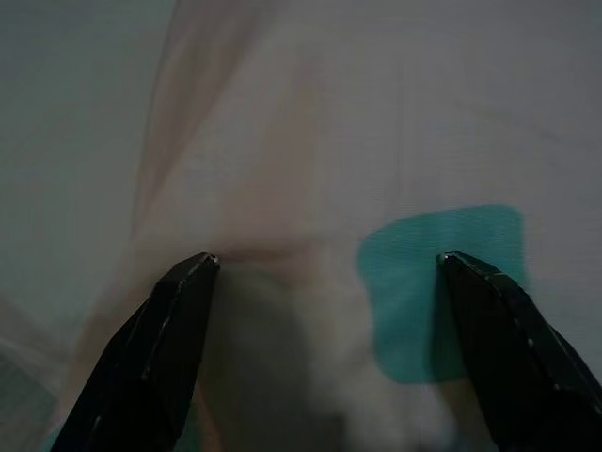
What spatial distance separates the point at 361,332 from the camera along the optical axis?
10.7 cm

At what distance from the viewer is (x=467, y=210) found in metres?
0.110

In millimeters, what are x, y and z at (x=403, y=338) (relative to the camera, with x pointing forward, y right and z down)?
(106, 27, 30)

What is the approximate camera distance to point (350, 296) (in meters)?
0.109

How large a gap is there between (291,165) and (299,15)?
0.160 feet

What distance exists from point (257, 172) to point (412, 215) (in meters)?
0.048

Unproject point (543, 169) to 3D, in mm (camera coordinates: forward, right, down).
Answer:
(110, 67, -17)

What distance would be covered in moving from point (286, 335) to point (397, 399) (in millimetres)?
34

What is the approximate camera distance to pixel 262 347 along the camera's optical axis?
0.353ft

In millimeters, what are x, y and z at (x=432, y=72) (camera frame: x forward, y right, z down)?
(116, 38, -47)

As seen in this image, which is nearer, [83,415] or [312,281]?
[83,415]

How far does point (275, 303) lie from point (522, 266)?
0.069 metres

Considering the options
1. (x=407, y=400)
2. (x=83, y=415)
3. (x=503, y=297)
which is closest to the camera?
(x=83, y=415)

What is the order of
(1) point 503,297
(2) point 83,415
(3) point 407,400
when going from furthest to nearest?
1. (3) point 407,400
2. (1) point 503,297
3. (2) point 83,415

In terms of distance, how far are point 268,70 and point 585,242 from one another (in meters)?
0.105

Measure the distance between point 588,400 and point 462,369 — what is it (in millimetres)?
39

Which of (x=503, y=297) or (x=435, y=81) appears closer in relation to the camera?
(x=503, y=297)

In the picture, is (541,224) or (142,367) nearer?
(142,367)

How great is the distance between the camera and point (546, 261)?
0.106 m

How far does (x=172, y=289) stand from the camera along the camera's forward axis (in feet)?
0.257

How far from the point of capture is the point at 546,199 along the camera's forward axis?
0.108 meters

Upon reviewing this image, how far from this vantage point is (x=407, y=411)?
102 mm

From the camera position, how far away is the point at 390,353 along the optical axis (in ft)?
0.348
